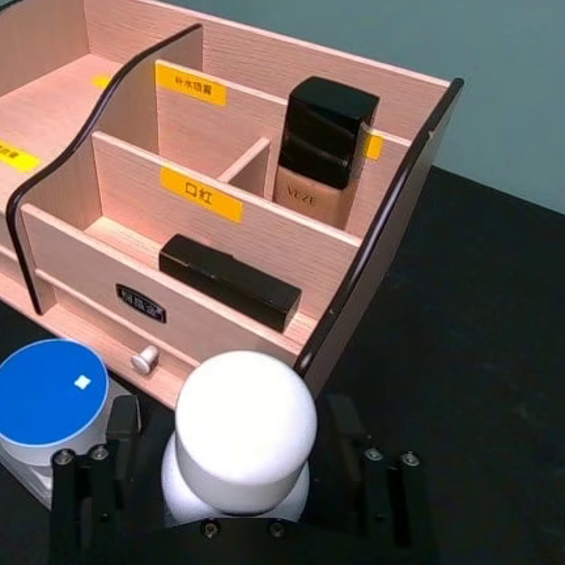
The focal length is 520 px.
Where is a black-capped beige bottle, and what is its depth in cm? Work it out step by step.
Position in the image: (317, 179)
Edges: (282, 140), (363, 159)
Size in the image = sqrt((363 - 282)^2 + (159 - 140)^2) = 83 px
Physical size ≈ 4.1 cm
Distance from the camera = focal length * physical size / size in the image = 520 * 4.1 / 83 = 25.7 cm
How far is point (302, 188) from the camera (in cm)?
26.5
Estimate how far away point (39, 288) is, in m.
0.304
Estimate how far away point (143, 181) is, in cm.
28.4
